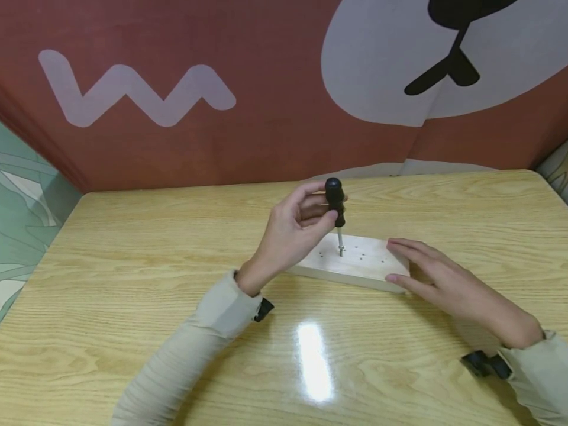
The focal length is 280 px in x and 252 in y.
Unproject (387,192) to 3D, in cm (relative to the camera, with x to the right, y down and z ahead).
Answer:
(20.6, -4.5, 58.9)

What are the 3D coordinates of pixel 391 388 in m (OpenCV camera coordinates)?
(0.134, 0.246, 0.370)

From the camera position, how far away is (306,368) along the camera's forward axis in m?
0.388

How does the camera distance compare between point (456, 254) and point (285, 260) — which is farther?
point (456, 254)

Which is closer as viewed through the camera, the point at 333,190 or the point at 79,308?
the point at 333,190

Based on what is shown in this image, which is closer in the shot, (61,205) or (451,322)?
(451,322)

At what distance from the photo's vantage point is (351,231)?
529 mm

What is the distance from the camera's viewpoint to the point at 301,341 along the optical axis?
411 millimetres

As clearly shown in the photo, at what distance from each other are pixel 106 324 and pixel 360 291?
423mm

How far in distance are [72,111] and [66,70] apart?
0.079 m

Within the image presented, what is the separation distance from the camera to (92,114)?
433mm

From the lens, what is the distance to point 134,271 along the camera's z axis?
50.2 cm

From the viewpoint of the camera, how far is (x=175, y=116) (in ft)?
1.449

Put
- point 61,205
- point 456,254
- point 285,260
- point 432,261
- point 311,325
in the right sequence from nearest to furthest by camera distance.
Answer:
point 285,260
point 432,261
point 311,325
point 456,254
point 61,205

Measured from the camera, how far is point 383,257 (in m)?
0.453

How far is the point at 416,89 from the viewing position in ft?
1.386

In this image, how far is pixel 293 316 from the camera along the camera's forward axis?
1.434ft

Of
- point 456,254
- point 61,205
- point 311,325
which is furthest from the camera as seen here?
point 61,205

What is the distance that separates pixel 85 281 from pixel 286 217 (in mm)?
443

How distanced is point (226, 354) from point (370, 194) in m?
0.417

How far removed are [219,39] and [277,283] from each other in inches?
15.57

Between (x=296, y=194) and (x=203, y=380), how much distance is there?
1.040ft

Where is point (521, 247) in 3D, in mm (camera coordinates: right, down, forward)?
(376, 62, 492)
